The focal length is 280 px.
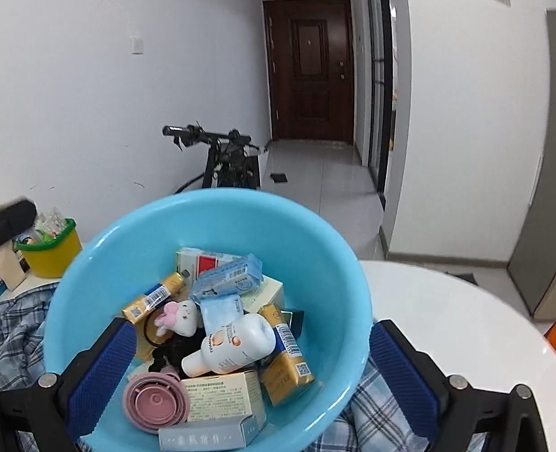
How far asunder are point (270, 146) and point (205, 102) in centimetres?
208.3

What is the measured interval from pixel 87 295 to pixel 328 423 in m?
0.265

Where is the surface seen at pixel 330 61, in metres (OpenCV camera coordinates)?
(0.762, -2.263, 3.320)

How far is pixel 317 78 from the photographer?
3492 mm

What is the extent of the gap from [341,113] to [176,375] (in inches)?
158.51

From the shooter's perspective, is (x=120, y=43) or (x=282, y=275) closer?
(x=282, y=275)

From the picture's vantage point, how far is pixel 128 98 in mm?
1023

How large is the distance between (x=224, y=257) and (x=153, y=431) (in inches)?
8.44

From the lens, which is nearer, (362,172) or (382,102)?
(382,102)

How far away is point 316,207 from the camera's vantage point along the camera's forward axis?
2249 millimetres

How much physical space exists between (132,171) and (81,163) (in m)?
0.326

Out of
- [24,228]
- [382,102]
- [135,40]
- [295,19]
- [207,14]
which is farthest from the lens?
[295,19]

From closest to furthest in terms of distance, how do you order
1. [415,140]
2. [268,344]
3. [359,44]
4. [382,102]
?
[268,344] → [415,140] → [382,102] → [359,44]

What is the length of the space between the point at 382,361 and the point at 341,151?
147.18 inches

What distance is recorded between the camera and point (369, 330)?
0.193 metres

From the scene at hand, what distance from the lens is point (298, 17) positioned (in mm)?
3039

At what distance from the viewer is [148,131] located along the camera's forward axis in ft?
3.978

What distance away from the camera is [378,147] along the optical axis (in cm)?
249.3

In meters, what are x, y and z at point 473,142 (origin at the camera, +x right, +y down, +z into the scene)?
(1.039, -0.447, 1.163)

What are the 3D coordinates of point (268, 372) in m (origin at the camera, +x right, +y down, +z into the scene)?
(-0.007, 0.132, 0.229)

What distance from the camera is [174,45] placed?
1.290 m

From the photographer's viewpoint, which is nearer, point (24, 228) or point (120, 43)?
point (24, 228)

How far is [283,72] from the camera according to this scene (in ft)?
11.552
